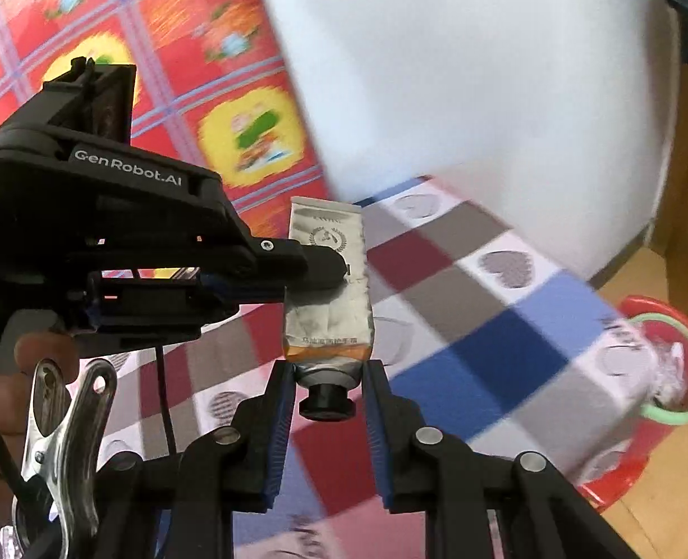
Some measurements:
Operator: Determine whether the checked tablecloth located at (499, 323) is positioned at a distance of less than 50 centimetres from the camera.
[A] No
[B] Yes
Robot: B
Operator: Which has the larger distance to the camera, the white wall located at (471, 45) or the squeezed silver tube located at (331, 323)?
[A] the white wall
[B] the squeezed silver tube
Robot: A
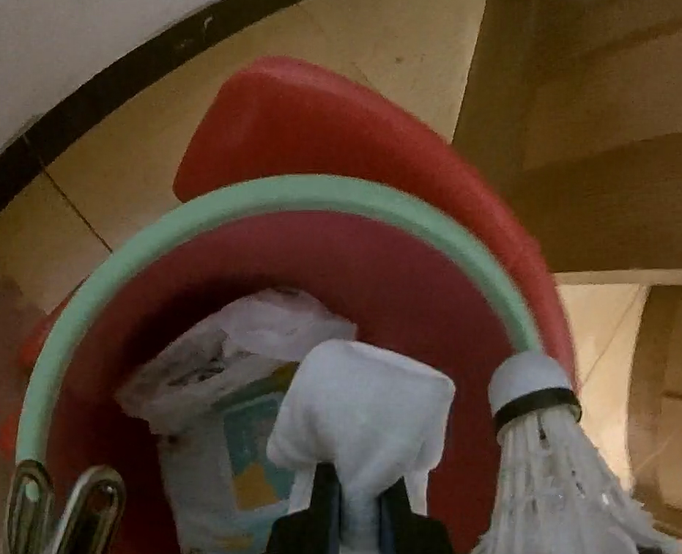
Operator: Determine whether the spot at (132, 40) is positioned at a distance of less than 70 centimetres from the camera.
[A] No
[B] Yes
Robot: B
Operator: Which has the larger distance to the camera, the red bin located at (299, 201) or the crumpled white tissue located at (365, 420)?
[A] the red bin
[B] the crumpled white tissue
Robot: A
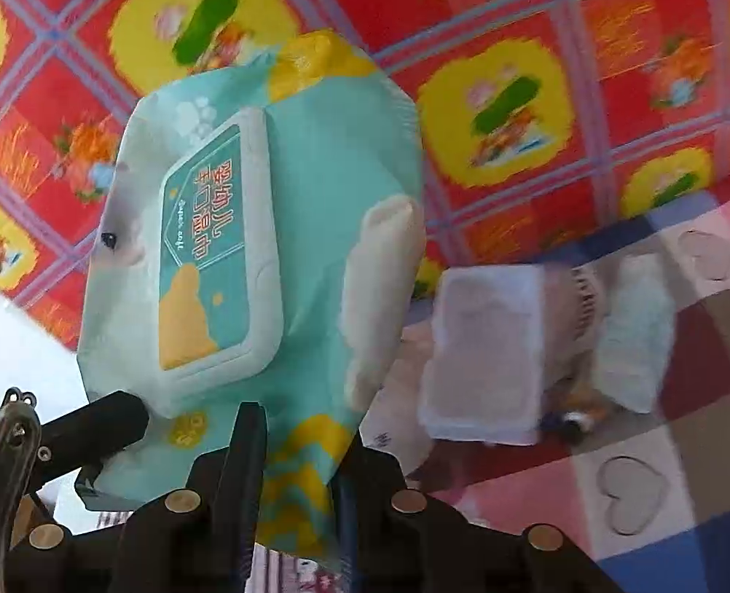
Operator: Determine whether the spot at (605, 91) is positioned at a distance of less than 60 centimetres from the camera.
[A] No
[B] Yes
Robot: B
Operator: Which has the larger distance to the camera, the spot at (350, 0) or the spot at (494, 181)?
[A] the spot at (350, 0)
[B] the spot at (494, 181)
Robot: B
